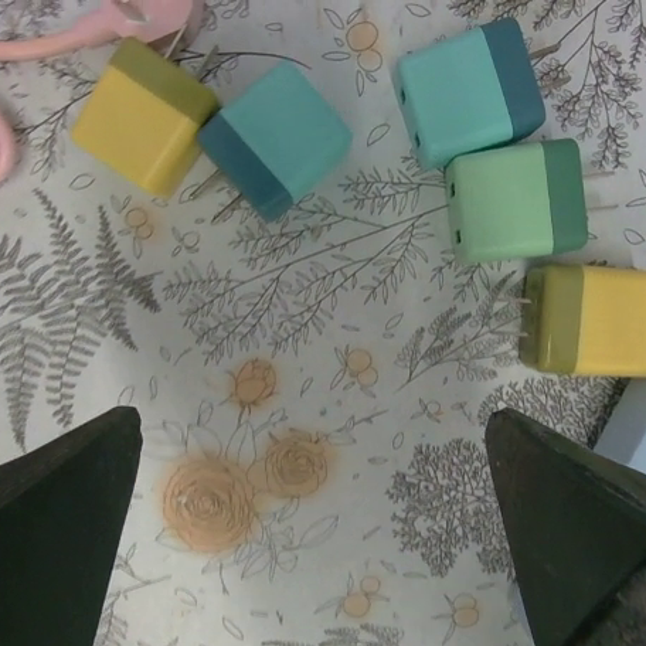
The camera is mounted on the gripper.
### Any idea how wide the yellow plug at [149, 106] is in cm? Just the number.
4

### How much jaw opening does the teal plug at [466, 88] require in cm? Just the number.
5

